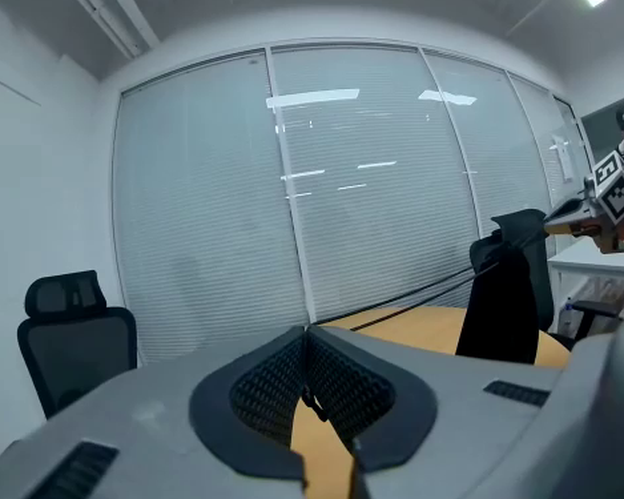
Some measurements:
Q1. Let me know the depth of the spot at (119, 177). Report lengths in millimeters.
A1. 821

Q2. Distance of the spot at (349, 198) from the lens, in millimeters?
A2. 947

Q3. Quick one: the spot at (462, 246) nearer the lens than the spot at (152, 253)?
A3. No.

